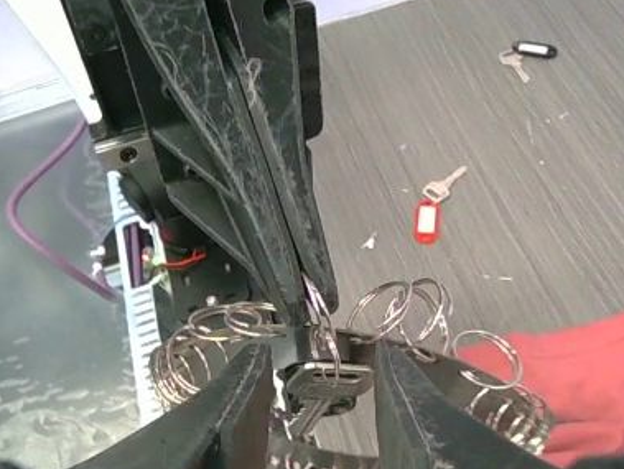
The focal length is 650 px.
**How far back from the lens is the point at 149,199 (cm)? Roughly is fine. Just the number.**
52

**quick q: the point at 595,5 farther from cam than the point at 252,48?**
Yes.

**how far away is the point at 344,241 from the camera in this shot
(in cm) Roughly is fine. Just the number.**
61

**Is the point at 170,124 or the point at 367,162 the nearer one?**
point at 170,124

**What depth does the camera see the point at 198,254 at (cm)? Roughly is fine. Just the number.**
61

